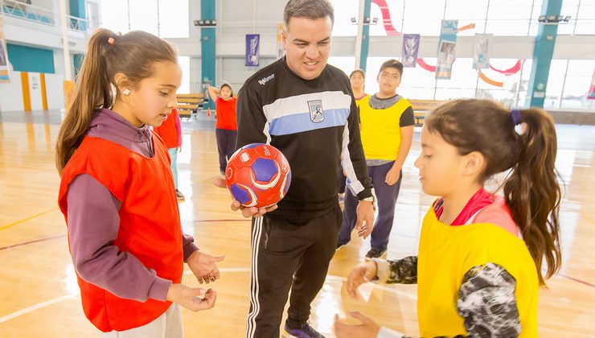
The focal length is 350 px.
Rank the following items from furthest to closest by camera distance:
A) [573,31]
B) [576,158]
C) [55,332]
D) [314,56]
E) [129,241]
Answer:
1. [573,31]
2. [576,158]
3. [55,332]
4. [314,56]
5. [129,241]

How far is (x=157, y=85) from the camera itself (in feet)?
3.67

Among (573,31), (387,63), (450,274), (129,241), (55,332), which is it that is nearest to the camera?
(450,274)

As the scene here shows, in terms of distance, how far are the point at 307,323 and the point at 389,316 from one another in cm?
71

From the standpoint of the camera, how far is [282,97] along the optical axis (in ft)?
5.25

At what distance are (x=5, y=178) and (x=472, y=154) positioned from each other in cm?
695

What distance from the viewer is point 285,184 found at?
1.46 metres

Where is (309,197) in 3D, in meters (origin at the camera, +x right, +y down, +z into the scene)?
(0.06, 0.14, 1.69)

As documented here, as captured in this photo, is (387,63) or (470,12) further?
(470,12)

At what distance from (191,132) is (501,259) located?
1164 centimetres

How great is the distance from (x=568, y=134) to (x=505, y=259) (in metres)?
16.3

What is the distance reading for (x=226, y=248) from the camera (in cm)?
345

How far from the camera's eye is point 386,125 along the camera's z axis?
10.1ft

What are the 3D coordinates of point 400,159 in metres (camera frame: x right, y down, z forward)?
(0.90, -0.08, 3.07)

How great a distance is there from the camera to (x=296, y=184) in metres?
1.67

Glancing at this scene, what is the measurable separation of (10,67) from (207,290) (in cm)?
1985

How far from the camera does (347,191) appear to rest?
3.36 m

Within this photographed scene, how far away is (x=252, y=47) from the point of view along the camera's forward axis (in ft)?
48.9

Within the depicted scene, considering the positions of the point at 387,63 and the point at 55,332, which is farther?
the point at 387,63

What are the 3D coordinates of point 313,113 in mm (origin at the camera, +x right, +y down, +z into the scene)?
(76, -259, 1632)

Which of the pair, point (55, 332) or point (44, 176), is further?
point (44, 176)

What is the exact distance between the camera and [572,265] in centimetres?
331

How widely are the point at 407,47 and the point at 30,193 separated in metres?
12.1
